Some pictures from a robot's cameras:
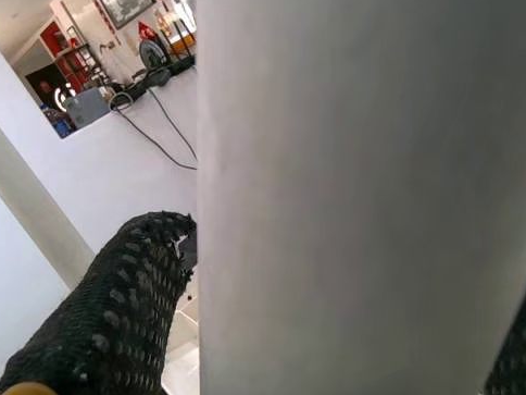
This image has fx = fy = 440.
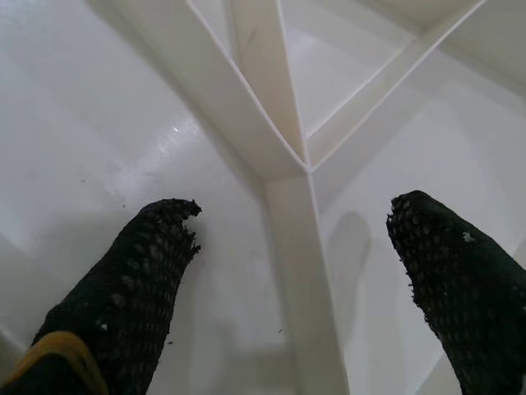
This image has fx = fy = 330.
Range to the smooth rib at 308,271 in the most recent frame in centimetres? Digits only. 10.4
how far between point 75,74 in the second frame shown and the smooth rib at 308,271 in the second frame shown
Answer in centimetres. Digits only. 9.3
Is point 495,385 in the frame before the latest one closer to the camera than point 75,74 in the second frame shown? Yes
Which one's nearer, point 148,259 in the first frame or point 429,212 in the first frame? point 429,212 in the first frame
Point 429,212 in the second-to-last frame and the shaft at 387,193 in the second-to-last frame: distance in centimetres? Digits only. 0.5
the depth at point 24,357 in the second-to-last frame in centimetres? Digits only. 5.9
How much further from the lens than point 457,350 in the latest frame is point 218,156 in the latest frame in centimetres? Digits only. 4.4
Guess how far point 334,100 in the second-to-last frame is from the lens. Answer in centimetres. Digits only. 4.4
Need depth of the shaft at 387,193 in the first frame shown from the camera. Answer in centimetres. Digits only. 4.7
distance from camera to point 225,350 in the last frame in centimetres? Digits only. 10.7
